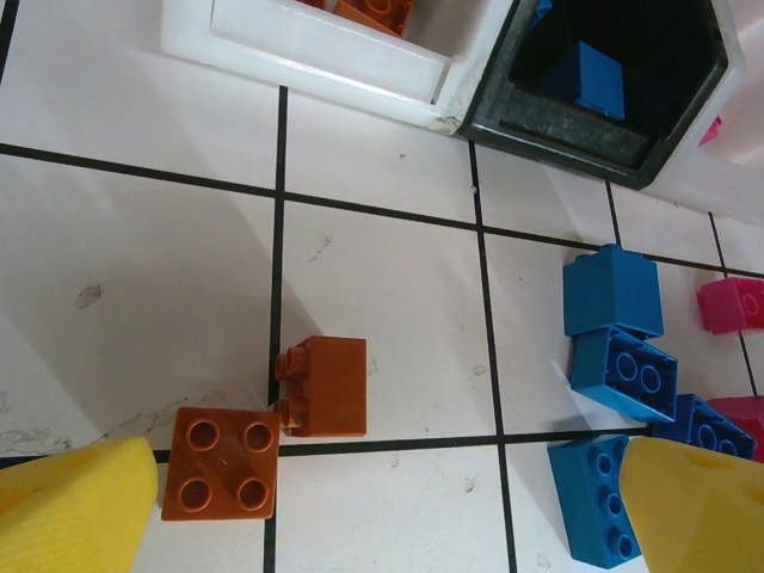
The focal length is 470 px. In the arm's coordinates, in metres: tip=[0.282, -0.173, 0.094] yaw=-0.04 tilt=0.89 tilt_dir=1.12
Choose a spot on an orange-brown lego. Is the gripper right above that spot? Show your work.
Orange-brown lego: at (223, 456)
Where the gripper would land: (278, 455)
Error right in the picture ≈ -0.021 m
Error up in the picture ≈ -0.001 m
Picture right, in the arm's axes = (cos(yaw), sin(yaw)) = (cos(-0.04), sin(-0.04)) = (0.999, -0.040)
Picture up, in the arm's axes = (-sin(yaw), cos(yaw)) = (0.040, 0.999)
Move = error right × picture right + error up × picture up = -0.021 × (0.999, -0.040) + (-0.001) × (0.040, 0.999) = (-0.021, 0.000) m
Target = tip + move = (0.282, -0.173) + (-0.021, 0.000) = (0.261, -0.173) m
Length of the move = √((-0.021)² + 0.000²) = 0.021 m
Lined up (within 0.02 m)? 0.021 ≥ 0.02, so no
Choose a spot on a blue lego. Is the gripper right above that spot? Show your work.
Blue lego: at (585, 464)
Where the gripper would land: (278, 455)
Error right in the picture ≈ 0.127 m
Error up in the picture ≈ -0.005 m
Picture right, in the arm's axes = (cos(yaw), sin(yaw)) = (cos(-0.04), sin(-0.04)) = (0.999, -0.040)
Picture up, in the arm's axes = (-sin(yaw), cos(yaw)) = (0.040, 0.999)
Move = error right × picture right + error up × picture up = 0.127 × (0.999, -0.040) + (-0.005) × (0.040, 0.999) = (0.127, -0.010) m
Target = tip + move = (0.282, -0.173) + (0.127, -0.010) = (0.409, -0.183) m
Length of the move = √(0.127² + (-0.010)²) = 0.127 m
Lined up (within 0.02 m)? 0.127 ≥ 0.02, so no
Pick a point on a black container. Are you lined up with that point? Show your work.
Black container: at (666, 44)
Where the gripper would land: (278, 455)
Error right in the picture ≈ 0.173 m
Error up in the picture ≈ 0.202 m
Picture right, in the arm's axes = (cos(yaw), sin(yaw)) = (cos(-0.04), sin(-0.04)) = (0.999, -0.040)
Picture up, in the arm's axes = (-sin(yaw), cos(yaw)) = (0.040, 0.999)
Move = error right × picture right + error up × picture up = 0.173 × (0.999, -0.040) + 0.202 × (0.040, 0.999) = (0.181, 0.195) m
Target = tip + move = (0.282, -0.173) + (0.181, 0.195) = (0.463, 0.022) m
Length of the move = √(0.181² + 0.195²) = 0.266 m
Lined up (within 0.02 m)? 0.266 ≥ 0.02, so no
